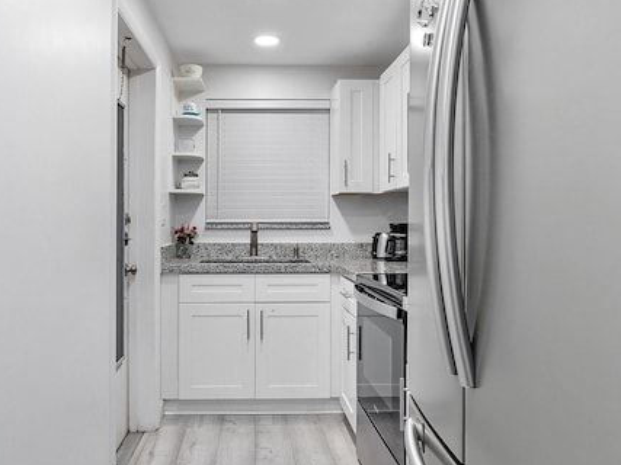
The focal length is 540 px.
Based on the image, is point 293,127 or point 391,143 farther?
point 293,127

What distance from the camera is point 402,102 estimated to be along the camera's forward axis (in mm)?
3161

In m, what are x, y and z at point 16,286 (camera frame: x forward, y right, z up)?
(1.23, -0.69, -0.13)

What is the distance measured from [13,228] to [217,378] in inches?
91.7

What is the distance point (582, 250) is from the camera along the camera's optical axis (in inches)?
23.8

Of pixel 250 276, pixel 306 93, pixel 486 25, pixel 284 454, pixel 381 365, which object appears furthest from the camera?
pixel 306 93

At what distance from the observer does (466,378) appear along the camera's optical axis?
0.84m

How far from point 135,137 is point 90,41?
50.4 inches

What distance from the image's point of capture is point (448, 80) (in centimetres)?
81

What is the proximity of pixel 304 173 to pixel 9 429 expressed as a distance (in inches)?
127

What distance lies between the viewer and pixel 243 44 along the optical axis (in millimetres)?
3577

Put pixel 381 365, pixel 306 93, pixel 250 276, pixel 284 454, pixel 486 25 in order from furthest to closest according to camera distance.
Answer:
pixel 306 93 > pixel 250 276 > pixel 284 454 > pixel 381 365 > pixel 486 25

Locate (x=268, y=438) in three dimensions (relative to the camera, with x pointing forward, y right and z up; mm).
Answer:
(3033, -241, -1136)

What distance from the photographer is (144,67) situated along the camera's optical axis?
9.76ft

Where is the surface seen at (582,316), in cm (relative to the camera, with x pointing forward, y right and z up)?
(60, 28, -9)

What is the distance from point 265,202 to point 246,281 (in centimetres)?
96

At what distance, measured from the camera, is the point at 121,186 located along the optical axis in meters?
2.84

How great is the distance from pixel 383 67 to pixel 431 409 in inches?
140

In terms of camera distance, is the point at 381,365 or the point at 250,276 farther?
the point at 250,276

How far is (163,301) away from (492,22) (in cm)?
285

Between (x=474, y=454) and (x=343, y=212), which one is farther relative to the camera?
(x=343, y=212)

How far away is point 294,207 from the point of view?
4.20 metres

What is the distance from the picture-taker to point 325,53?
3825 millimetres
